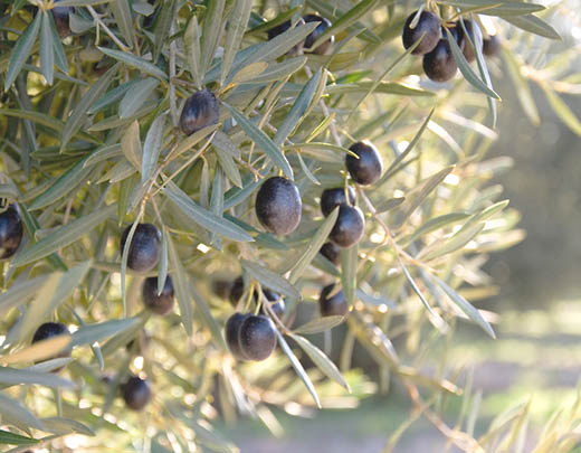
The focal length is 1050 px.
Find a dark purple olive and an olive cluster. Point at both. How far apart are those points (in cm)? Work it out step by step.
Dark purple olive: pixel (278, 206), depth: about 41.8 cm
Olive cluster: pixel (441, 44), depth: about 46.4 cm
Gap across the image: about 10.2 cm
Depth gap = 46.4 - 41.8 = 4.6 cm
Distance = sqrt(gap across the image^2 + depth gap^2) = sqrt(10.2^2 + 4.6^2) = 11.2 cm
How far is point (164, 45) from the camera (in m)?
0.428
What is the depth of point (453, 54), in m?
0.451
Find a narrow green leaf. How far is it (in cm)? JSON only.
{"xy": [64, 236], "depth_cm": 42.3}
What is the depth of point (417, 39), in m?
0.443
